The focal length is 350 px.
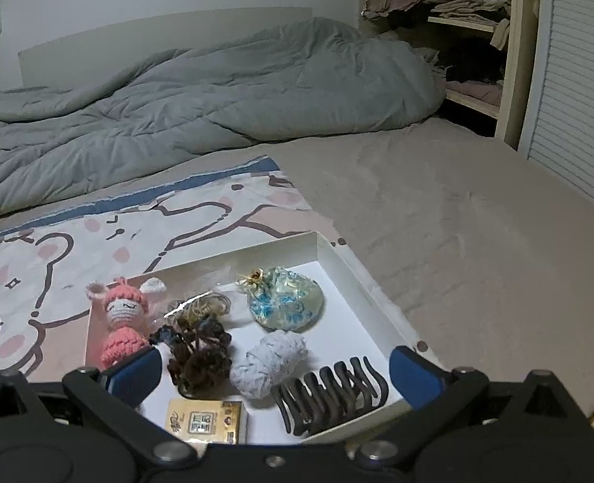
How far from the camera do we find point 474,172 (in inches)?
30.57

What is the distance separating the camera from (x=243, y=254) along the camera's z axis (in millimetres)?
470

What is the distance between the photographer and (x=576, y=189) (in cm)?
72.8

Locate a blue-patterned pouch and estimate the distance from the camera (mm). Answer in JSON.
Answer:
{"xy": [285, 305], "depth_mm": 395}

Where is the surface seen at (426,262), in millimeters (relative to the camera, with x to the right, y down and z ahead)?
(205, 31, 531)

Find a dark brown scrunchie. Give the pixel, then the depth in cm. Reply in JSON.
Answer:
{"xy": [200, 355], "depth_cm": 31.4}

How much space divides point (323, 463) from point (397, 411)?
0.873 feet

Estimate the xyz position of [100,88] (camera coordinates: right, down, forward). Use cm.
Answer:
(-64.0, -52.0, 96.0)

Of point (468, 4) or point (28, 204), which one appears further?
point (468, 4)

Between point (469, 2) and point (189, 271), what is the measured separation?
3.872 ft

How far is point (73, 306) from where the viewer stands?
1.444 ft

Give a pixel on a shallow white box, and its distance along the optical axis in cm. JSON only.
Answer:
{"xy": [359, 286], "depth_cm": 40.5}

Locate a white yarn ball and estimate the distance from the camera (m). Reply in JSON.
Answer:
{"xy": [271, 360], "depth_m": 0.320}

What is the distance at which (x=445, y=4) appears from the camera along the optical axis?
95.8 centimetres

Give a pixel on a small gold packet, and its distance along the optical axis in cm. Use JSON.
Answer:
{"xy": [207, 421], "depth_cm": 28.1}

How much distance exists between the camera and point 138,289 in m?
0.393

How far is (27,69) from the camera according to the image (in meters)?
0.922

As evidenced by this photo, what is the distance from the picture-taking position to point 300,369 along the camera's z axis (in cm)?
36.0

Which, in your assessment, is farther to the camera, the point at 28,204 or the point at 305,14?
the point at 305,14

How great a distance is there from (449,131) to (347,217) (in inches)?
23.60

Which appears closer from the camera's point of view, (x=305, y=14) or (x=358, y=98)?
(x=358, y=98)

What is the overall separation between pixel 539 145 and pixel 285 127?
739 mm

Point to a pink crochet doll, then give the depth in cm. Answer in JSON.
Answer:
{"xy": [124, 322], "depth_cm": 35.8}
